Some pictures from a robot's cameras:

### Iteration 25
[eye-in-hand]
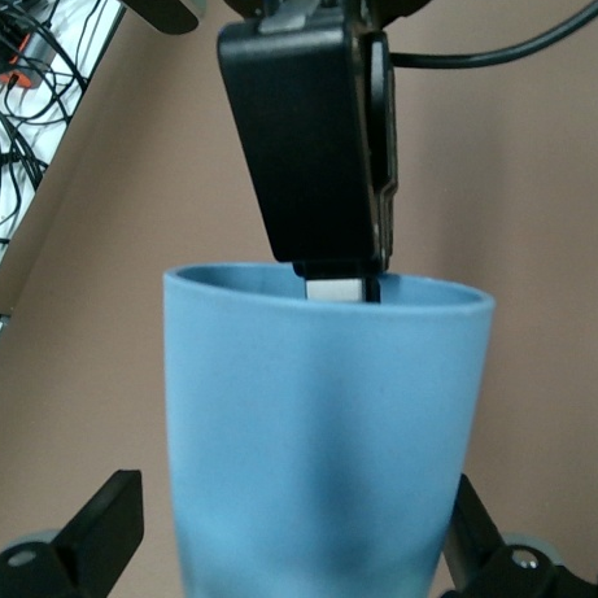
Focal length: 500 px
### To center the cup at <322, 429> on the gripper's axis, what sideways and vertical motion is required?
1.0 cm to the right / 3.6 cm up


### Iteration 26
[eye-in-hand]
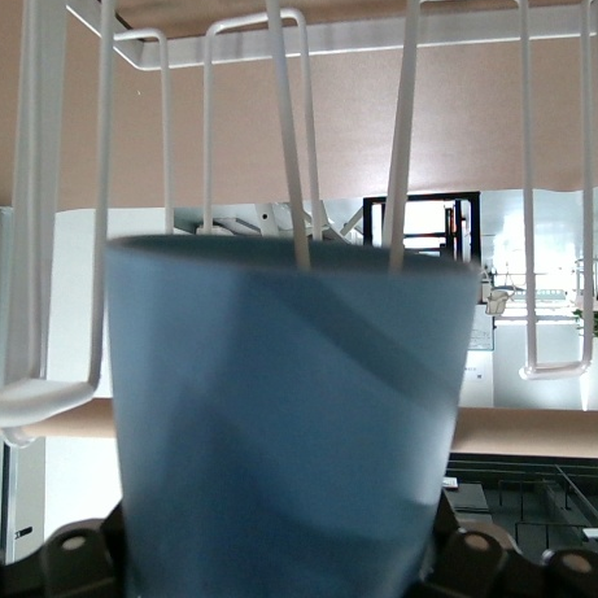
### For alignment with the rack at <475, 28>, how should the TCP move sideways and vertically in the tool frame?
7.7 cm to the right / 17.3 cm up

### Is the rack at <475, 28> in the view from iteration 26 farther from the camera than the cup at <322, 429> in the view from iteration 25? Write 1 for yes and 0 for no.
1

